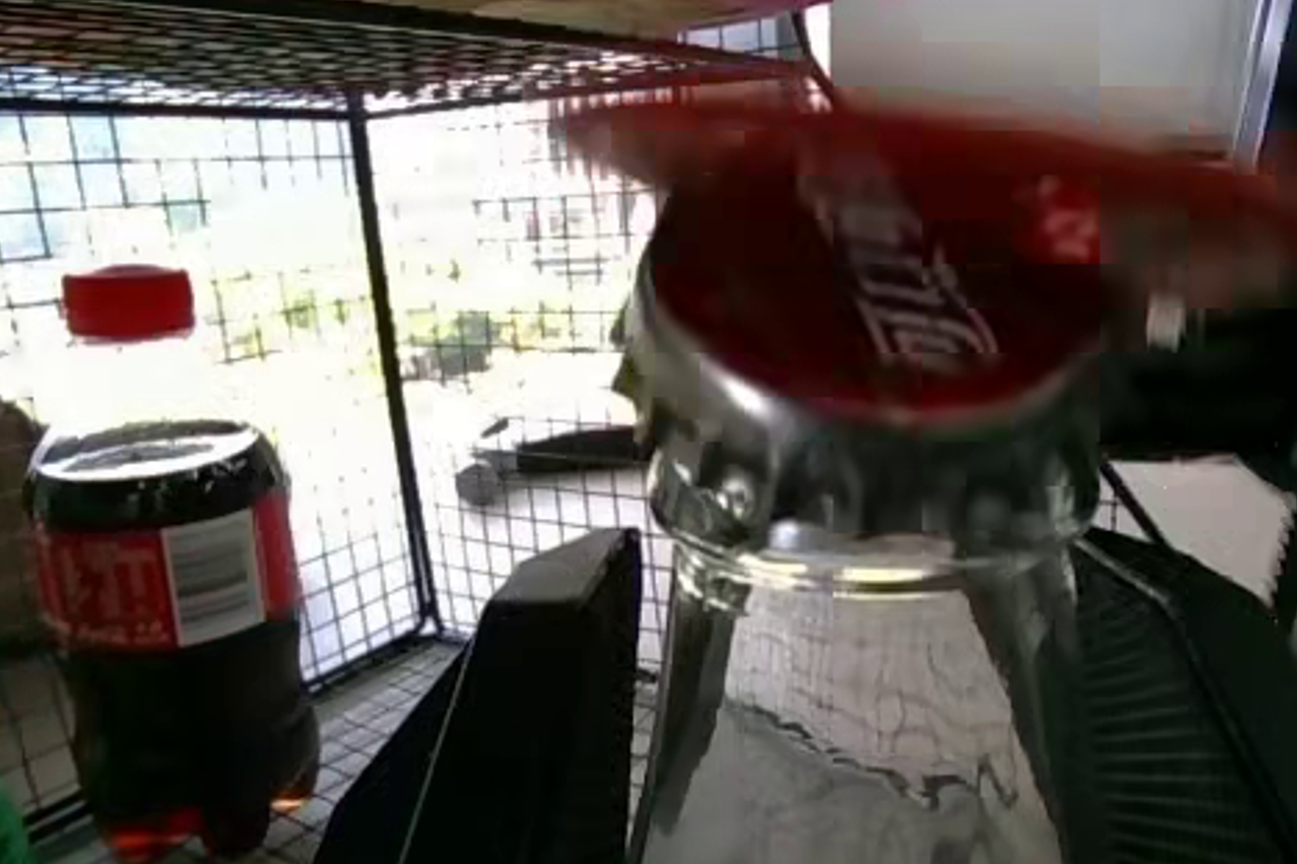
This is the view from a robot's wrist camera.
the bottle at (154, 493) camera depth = 27.5 cm
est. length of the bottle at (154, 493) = 15.3 cm
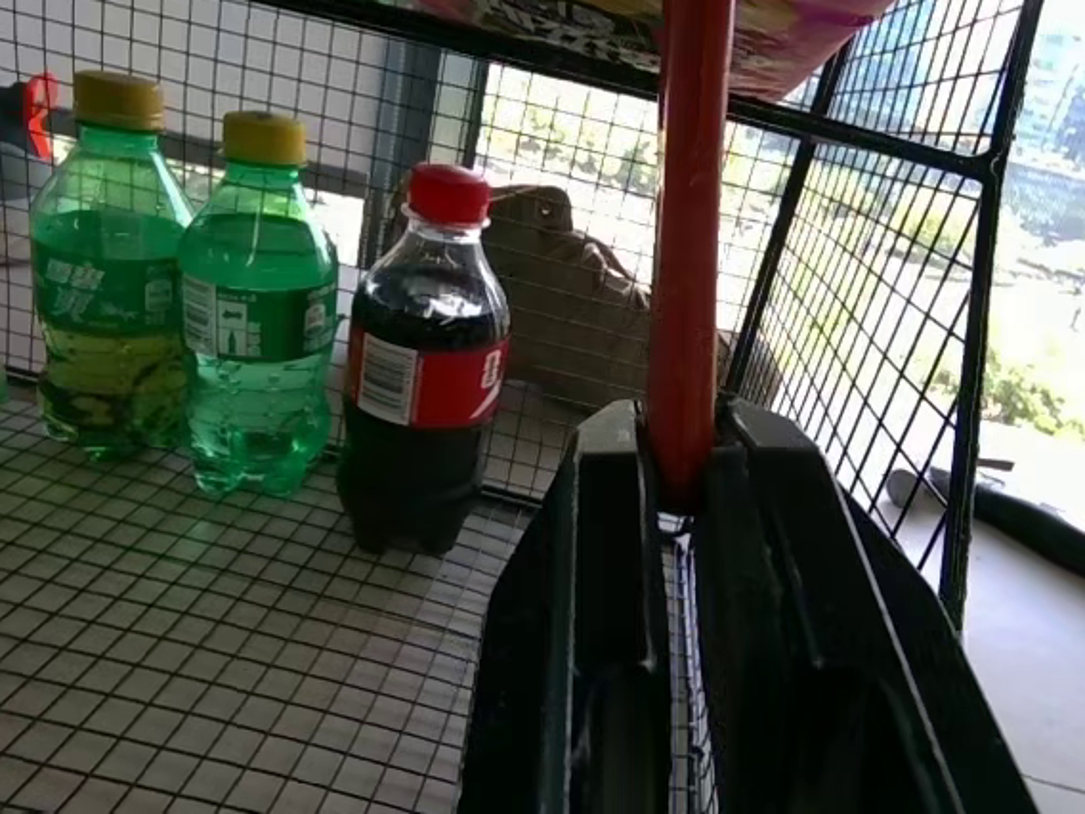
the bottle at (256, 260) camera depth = 28.6 cm
